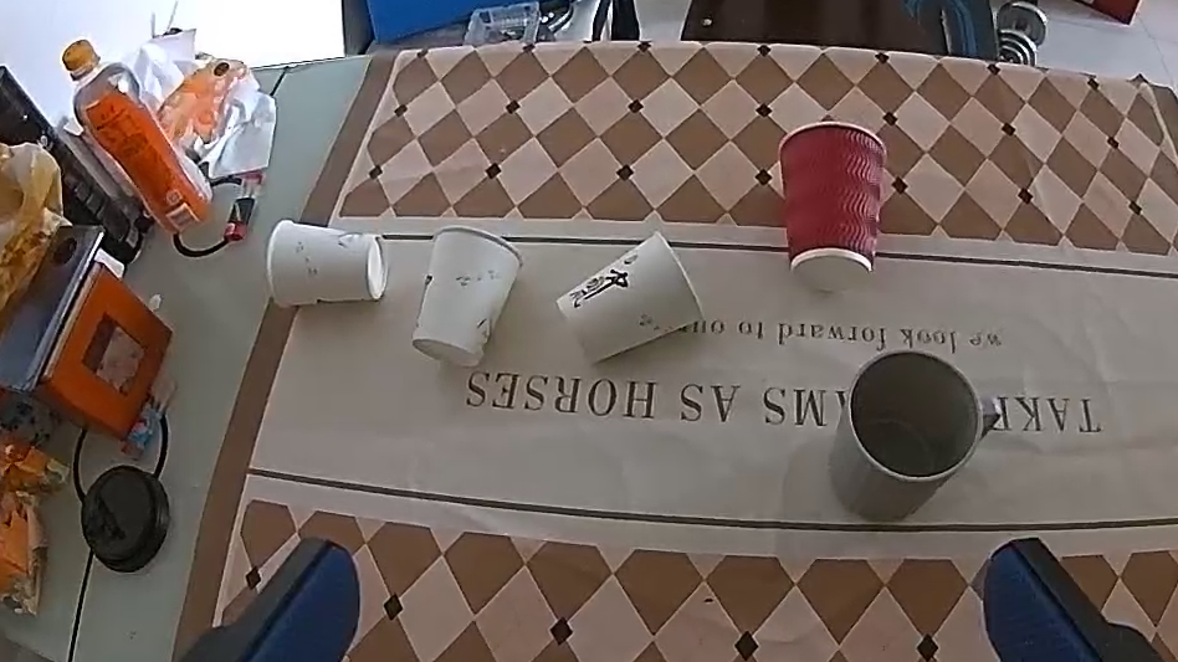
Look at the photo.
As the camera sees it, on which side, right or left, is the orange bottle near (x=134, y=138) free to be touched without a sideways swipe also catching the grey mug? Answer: Left
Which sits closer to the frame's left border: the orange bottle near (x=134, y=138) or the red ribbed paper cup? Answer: The orange bottle
